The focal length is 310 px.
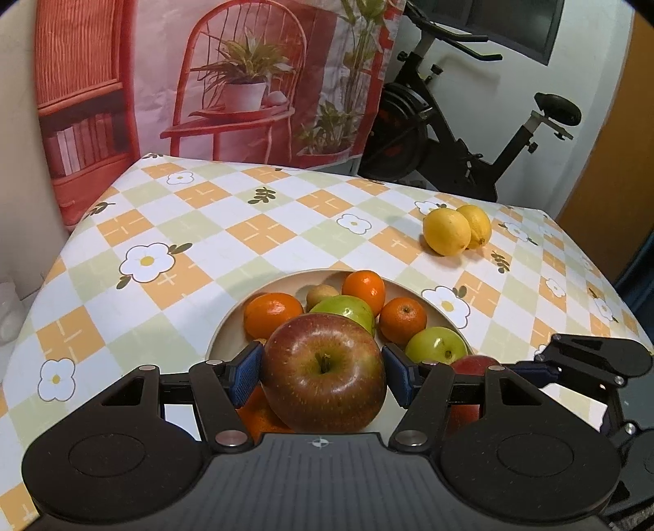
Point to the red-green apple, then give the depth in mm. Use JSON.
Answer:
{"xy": [323, 374], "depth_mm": 122}

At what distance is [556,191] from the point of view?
3.748ft

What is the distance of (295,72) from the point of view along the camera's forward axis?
2.565 feet

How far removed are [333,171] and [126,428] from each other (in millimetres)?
1326

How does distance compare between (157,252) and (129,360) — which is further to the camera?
(157,252)

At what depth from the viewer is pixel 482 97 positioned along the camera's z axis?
1181 millimetres

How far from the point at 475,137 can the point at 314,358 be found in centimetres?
159.6

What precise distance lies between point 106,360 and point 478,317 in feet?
1.117

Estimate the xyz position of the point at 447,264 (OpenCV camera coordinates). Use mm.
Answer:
(152, -13, 346)

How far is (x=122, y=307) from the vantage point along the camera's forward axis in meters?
0.216

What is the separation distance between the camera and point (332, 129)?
1093 mm

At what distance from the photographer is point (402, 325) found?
222 mm

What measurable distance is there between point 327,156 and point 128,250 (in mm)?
1037

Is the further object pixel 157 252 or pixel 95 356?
pixel 157 252

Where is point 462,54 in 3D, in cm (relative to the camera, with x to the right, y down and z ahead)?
(71.5, -111.7, 112.6)

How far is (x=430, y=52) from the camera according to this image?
1227mm

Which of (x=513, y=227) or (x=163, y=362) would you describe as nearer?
(x=163, y=362)

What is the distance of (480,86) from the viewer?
3.801ft
